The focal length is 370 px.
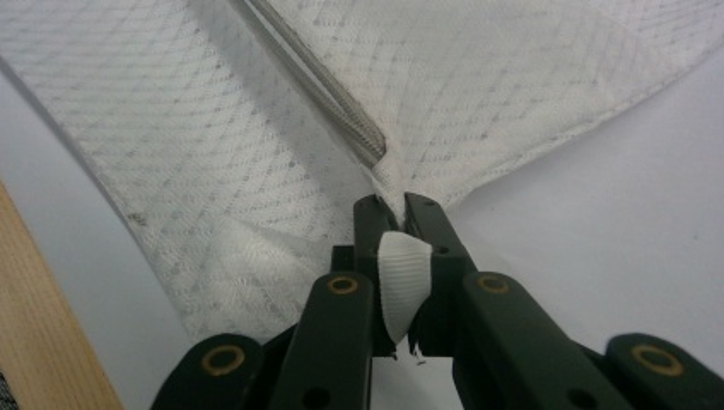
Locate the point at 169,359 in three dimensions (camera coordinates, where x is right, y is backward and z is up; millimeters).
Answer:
(-59, -114, -48)

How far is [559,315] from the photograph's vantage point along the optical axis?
126 millimetres

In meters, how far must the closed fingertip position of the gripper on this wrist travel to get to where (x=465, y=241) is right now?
0.035

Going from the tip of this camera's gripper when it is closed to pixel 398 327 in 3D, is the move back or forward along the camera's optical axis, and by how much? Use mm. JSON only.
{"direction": "back", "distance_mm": 36}

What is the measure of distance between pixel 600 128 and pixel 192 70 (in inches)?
6.45

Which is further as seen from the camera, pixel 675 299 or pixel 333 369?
pixel 675 299

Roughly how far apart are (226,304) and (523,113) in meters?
0.130

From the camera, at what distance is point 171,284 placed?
0.112 meters

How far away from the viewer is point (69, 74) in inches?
5.77

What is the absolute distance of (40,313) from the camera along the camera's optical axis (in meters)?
0.118

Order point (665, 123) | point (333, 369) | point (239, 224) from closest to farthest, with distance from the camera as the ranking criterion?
1. point (333, 369)
2. point (239, 224)
3. point (665, 123)

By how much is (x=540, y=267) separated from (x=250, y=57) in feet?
0.429

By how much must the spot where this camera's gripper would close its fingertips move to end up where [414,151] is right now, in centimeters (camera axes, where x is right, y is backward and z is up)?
(1.0, -1.8, 2.5)

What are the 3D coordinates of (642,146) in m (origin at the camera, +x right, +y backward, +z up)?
(0.113, -0.148, 0.024)

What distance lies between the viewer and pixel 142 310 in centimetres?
11.9

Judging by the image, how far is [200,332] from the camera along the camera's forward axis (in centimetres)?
9.7

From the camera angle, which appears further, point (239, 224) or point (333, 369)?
point (239, 224)

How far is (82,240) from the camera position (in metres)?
0.124

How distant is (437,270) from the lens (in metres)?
0.074

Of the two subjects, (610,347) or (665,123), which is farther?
(665,123)

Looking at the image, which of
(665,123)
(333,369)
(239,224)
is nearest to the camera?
(333,369)

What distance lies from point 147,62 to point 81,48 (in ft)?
0.090

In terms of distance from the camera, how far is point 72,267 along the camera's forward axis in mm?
121

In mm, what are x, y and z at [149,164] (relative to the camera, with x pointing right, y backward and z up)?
(-77, -135, 15)

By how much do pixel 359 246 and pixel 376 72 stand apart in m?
0.089

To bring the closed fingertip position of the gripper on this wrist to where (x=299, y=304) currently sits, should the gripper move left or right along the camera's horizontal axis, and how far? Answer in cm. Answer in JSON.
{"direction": "left", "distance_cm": 2.5}

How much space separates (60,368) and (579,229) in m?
0.179
